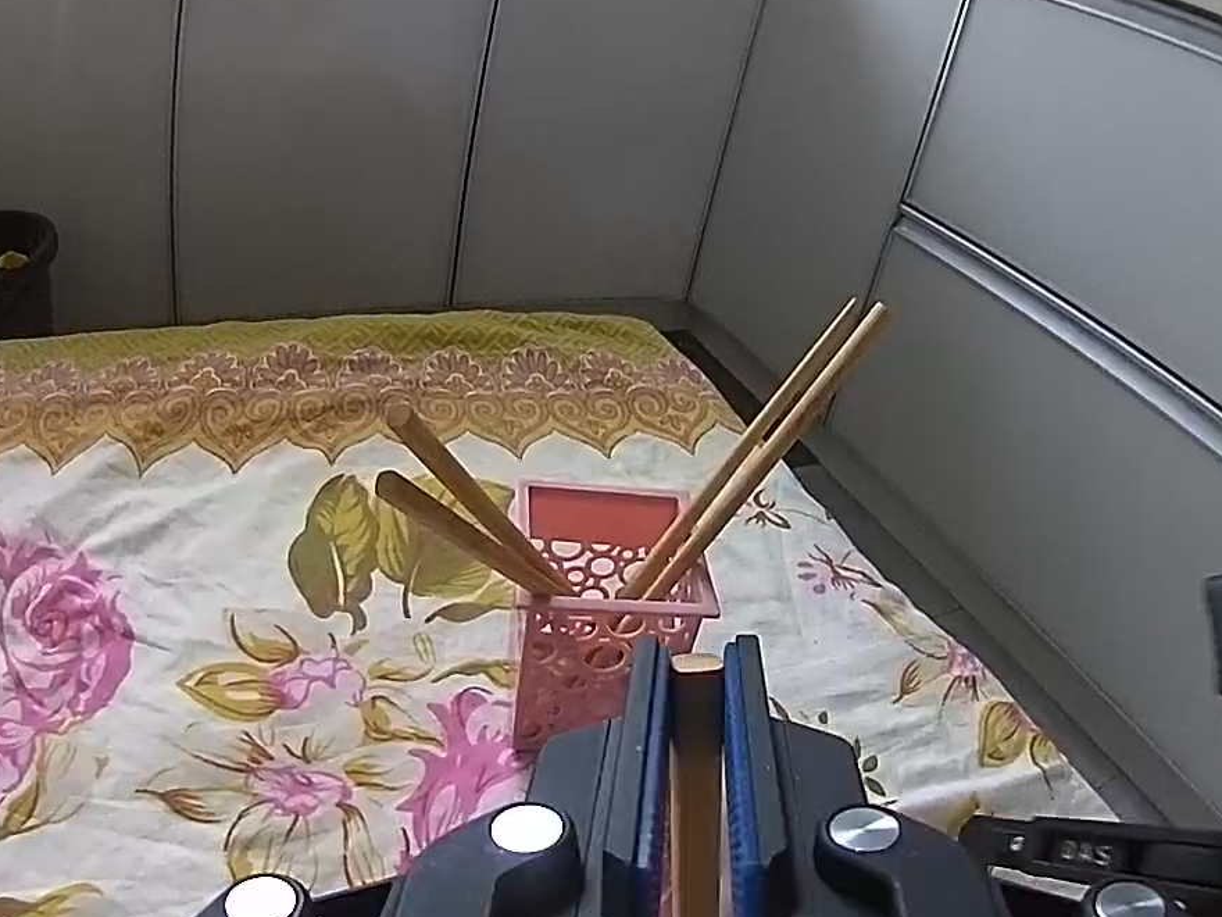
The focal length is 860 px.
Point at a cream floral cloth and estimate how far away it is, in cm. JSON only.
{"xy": [143, 652], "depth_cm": 33.5}
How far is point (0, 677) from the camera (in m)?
0.29
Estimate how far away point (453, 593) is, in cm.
43.2
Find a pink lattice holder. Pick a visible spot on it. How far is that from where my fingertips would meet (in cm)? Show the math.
Where the fingertips would meet: at (700, 678), depth ≈ 13.1 cm
Pink lattice holder: at (575, 646), depth ≈ 32.6 cm
Ahead = object depth - fingertip depth = 32.6 - 13.1 = 19.5 cm
Right of the fingertips ≈ -4.9 cm
Down from the fingertips ≈ 4.0 cm
Straight-line distance = sqrt(ahead^2 + right^2 + down^2) = sqrt(19.5^2 + (-4.9)^2 + 4.0^2) = 20.5 cm
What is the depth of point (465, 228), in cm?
113.2
